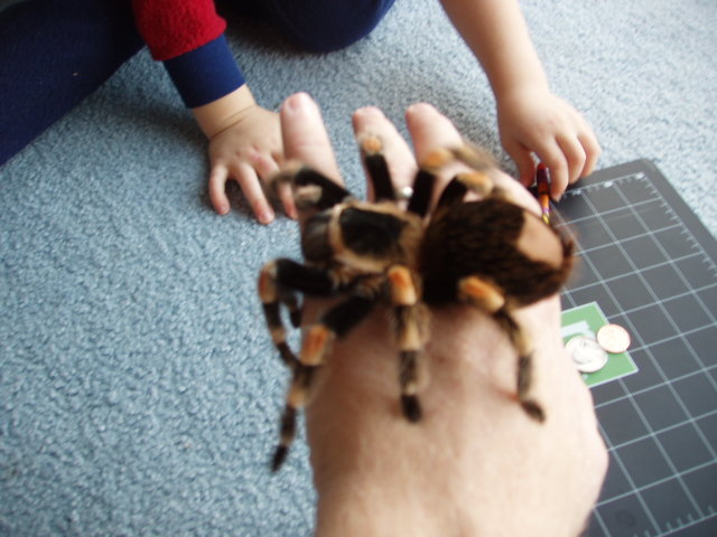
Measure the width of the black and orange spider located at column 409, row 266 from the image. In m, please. 0.108m
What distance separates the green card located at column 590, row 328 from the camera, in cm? 41.4cm
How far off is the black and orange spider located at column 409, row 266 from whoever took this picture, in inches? 12.9in
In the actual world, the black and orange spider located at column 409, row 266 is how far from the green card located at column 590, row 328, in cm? 12.7cm
